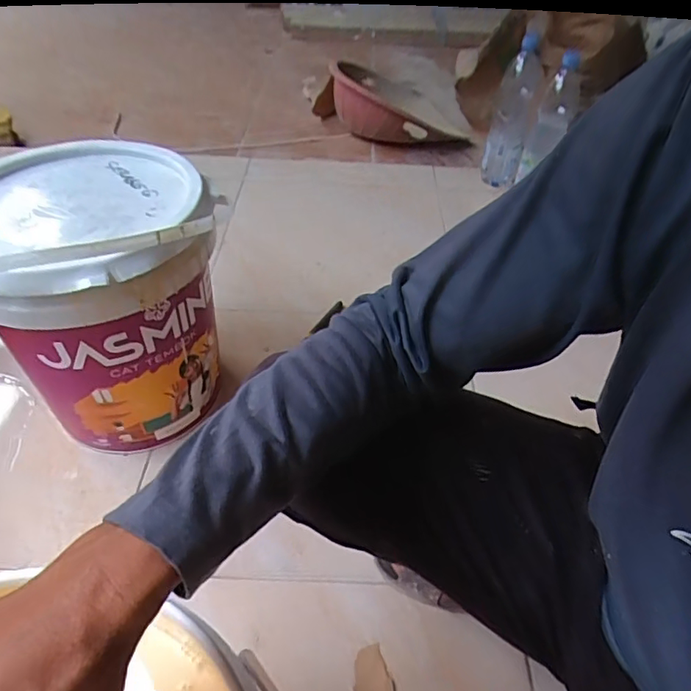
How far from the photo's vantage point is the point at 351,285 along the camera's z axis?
4.248 feet

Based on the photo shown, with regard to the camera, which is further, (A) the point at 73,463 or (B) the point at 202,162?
(B) the point at 202,162

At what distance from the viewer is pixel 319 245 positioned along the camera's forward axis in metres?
1.251

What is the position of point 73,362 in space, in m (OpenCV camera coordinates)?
(-0.320, 0.019, 0.620)

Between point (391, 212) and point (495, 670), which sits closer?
point (495, 670)

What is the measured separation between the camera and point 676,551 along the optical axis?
0.910ft

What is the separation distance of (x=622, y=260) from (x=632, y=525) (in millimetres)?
154

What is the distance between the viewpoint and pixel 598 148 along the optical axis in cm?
25.6

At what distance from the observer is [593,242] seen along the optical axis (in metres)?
0.257

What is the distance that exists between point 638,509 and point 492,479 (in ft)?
0.448

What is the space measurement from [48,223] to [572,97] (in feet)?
3.549

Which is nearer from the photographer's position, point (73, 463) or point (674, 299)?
point (674, 299)

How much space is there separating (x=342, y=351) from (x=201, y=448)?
0.329 feet

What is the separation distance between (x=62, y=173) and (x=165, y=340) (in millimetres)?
257

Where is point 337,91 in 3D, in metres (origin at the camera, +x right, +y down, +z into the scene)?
(-0.024, -0.732, 1.522)

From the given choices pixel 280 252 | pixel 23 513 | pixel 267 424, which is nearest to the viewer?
pixel 267 424

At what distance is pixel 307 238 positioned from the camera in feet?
4.042

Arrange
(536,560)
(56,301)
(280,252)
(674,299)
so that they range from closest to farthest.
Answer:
1. (674,299)
2. (536,560)
3. (56,301)
4. (280,252)

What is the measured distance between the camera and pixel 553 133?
114.8 cm

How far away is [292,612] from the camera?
61.8 cm

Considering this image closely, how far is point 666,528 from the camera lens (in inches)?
10.98

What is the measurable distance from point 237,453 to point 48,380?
499 mm

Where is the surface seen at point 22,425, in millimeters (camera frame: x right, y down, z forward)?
(-493, 122, 806)
